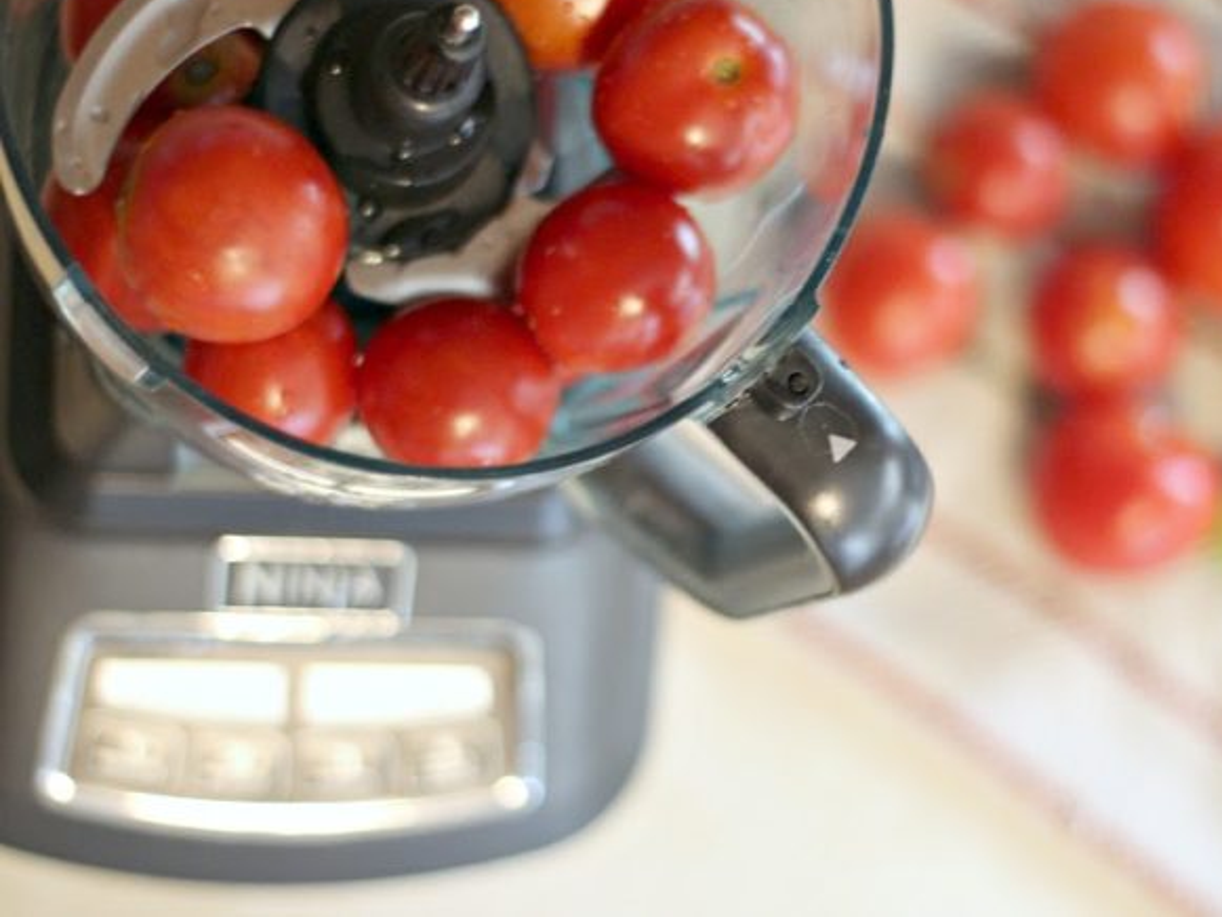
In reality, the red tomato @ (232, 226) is 5.1 cm wide.
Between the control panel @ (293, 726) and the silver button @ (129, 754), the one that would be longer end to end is the control panel.
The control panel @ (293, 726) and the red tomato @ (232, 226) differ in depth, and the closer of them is the red tomato.
